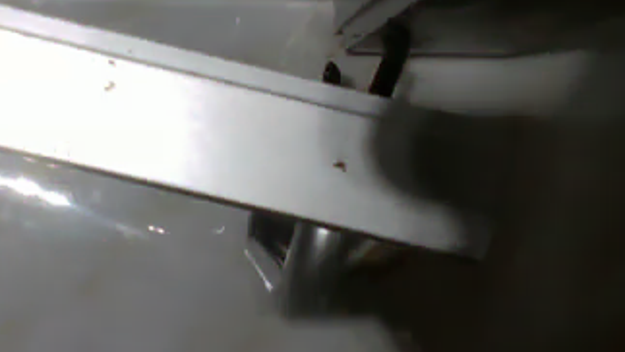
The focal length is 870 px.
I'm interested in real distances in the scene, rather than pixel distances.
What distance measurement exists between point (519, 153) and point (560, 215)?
3.8cm

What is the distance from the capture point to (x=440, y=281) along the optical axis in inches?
18.07

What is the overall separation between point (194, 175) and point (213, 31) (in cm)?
27.7

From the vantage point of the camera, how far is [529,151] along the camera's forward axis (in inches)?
18.27

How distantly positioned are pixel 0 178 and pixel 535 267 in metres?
0.275

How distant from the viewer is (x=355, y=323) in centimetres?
45.3

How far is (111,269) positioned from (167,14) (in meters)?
0.132

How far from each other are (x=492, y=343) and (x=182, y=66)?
33.4 centimetres

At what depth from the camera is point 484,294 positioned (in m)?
0.463

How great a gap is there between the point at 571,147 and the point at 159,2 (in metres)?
0.222

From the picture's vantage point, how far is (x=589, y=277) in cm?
47.1

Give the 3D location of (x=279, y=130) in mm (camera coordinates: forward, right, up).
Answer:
(174, -7, 9)

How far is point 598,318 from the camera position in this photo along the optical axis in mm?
472

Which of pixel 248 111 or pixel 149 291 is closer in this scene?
pixel 248 111

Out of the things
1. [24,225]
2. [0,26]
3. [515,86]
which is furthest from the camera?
[515,86]

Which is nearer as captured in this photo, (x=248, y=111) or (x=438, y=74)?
(x=248, y=111)

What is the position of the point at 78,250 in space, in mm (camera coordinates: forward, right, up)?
(430, -118, -38)

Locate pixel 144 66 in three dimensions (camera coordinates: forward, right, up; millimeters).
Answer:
(169, -33, 21)

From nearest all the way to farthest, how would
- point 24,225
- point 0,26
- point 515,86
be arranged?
point 0,26, point 24,225, point 515,86

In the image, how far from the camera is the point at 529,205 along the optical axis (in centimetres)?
46.5

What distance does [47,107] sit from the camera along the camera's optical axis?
0.167 m

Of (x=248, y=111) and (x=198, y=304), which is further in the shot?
(x=198, y=304)

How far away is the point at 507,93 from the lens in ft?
1.515
